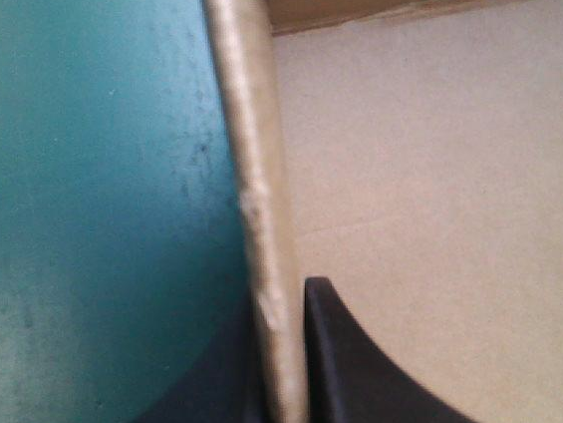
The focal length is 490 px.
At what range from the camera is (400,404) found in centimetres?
6.8

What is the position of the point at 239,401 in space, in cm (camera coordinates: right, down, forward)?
(-0.6, 2.6, 7.1)

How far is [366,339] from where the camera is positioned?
8.8 cm

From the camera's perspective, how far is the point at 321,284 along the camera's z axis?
112 millimetres

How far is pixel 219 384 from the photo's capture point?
7.6cm

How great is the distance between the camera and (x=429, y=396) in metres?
0.071

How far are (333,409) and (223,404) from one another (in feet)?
0.049

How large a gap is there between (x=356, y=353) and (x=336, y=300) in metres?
0.021

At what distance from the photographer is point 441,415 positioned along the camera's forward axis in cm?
6.5

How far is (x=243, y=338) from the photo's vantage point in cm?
9.0

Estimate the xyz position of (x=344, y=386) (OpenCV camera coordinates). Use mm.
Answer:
(9, 25, 74)

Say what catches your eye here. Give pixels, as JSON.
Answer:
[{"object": "teal-green cover", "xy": [90, 190]}, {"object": "wall", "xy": [259, 199]}]

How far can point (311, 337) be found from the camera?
9.4 centimetres
